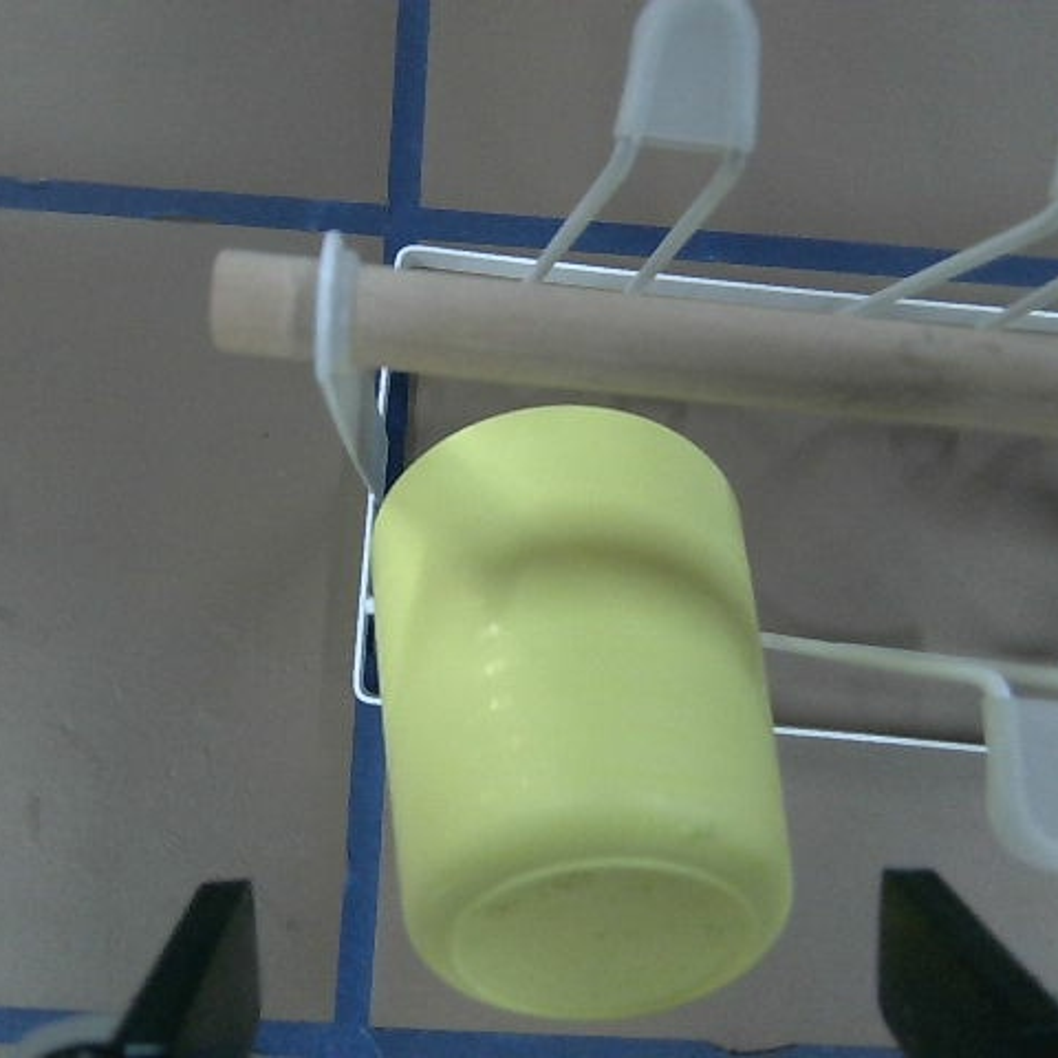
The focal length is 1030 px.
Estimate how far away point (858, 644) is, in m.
0.303
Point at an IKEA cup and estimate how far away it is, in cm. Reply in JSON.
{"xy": [578, 704], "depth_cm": 15.0}
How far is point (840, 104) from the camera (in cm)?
31.6
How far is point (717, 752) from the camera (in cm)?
15.0
